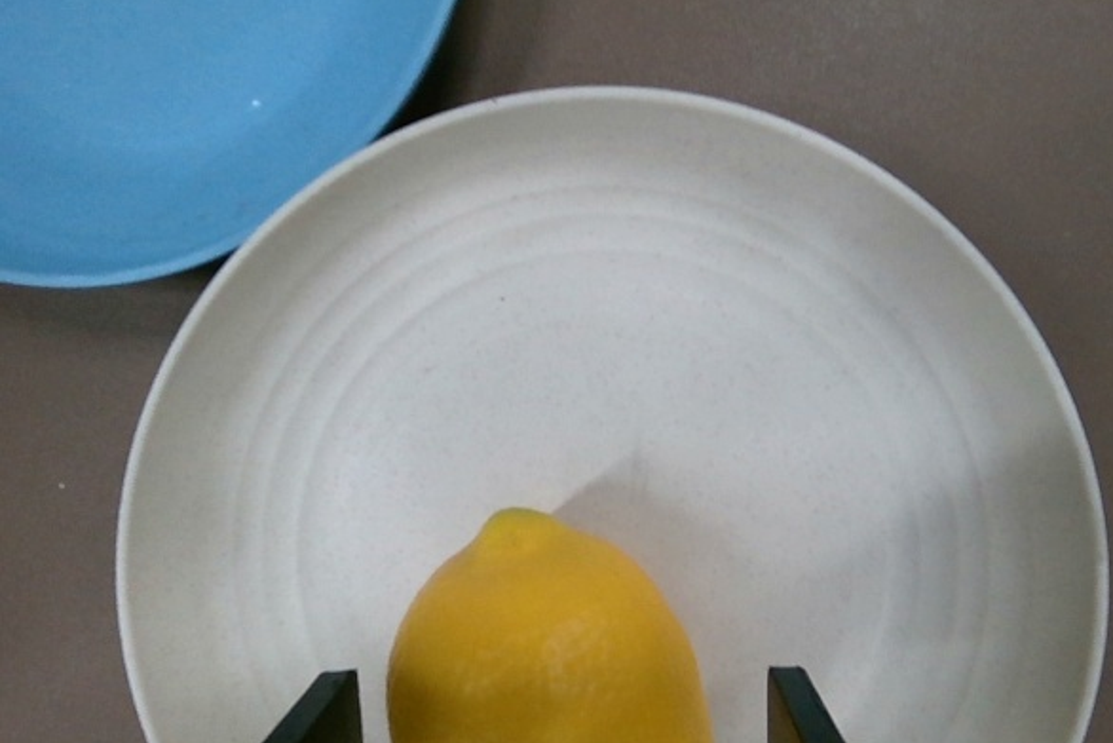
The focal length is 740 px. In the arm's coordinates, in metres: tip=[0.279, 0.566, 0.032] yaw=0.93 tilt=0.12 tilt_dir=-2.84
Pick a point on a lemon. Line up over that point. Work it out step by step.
Lemon: pixel (551, 700)
Going straight down, the gripper lands at: (564, 684)
Error right in the image: about 0.003 m
Error up in the image: about 0.011 m (measured in the arm's xy plane; from this camera angle, the point appears below the landing spot)
Image right, in the arm's axes = (cos(yaw), sin(yaw)) = (cos(0.93), sin(0.93)) = (0.598, 0.802)
Image up, in the arm's axes = (-sin(yaw), cos(yaw)) = (-0.802, 0.598)
Move = error right * image right + error up * image up = 0.003 * (0.598, 0.802) + 0.011 * (-0.802, 0.598) = (-0.007, 0.009) m
New position = tip + move = (0.279, 0.566) + (-0.007, 0.009) = (0.272, 0.575) m
Distance to move = sqrt((-0.007)^2 + 0.009^2) = 0.011 m
Lined up to begin with (within 0.02 m)? 0.011 < 0.02, so yes
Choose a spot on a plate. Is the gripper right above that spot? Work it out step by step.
Plate: pixel (798, 396)
Going straight down, the gripper lands at: (564, 684)
Error right in the image: about 0.054 m
Error up in the image: about 0.063 m
Image right, in the arm's axes = (cos(yaw), sin(yaw)) = (cos(0.93), sin(0.93)) = (0.598, 0.802)
Image up, in the arm's axes = (-sin(yaw), cos(yaw)) = (-0.802, 0.598)
Move = error right * image right + error up * image up = 0.054 * (0.598, 0.802) + 0.063 * (-0.802, 0.598) = (-0.018, 0.081) m
New position = tip + move = (0.279, 0.566) + (-0.018, 0.081) = (0.261, 0.647) m
Distance to move = sqrt((-0.018)^2 + 0.081^2) = 0.083 m
Lined up (within 0.02 m)? 0.083 >= 0.02, so no
